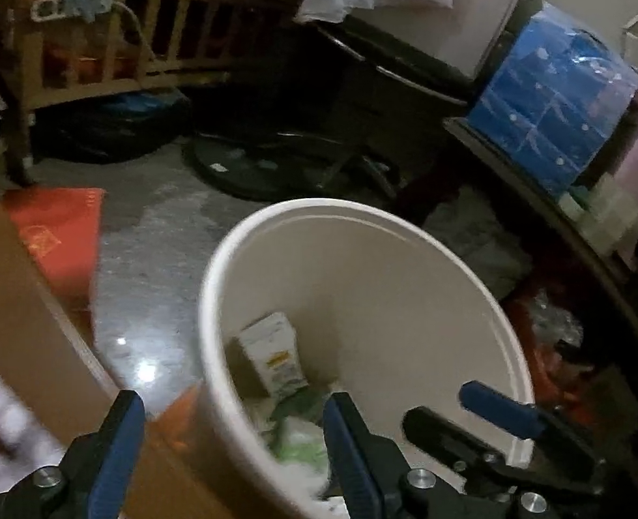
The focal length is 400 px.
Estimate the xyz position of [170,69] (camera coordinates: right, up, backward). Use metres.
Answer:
(-0.356, 0.506, -0.912)

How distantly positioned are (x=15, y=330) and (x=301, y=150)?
46.64 inches

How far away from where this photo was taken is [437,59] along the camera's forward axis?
957 millimetres

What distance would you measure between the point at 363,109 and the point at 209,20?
0.544 m

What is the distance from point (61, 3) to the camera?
21.13 inches

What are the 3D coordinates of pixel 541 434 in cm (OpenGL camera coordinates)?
(13.6, -9.4, -19.3)

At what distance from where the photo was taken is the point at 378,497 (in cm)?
7.4

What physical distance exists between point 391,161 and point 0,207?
1214mm

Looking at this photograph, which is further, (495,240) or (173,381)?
(495,240)

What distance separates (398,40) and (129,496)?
1.084m

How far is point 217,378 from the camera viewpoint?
184 millimetres

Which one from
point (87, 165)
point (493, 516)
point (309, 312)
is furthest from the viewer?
point (87, 165)

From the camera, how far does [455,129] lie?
32.70 inches

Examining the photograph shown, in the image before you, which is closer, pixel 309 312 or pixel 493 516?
pixel 493 516

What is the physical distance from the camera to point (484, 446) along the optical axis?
15.3 centimetres

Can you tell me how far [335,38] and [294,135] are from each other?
40.3cm

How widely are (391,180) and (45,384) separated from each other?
4.104 ft

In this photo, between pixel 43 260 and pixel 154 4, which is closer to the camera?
pixel 43 260

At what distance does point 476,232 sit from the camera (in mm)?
918

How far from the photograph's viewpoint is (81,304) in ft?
1.756

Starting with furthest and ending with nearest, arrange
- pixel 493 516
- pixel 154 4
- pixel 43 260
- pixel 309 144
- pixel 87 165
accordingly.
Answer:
pixel 309 144, pixel 87 165, pixel 154 4, pixel 43 260, pixel 493 516

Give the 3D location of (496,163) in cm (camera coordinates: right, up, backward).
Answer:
(38.7, 20.9, -78.7)

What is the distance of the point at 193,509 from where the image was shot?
0.446ft
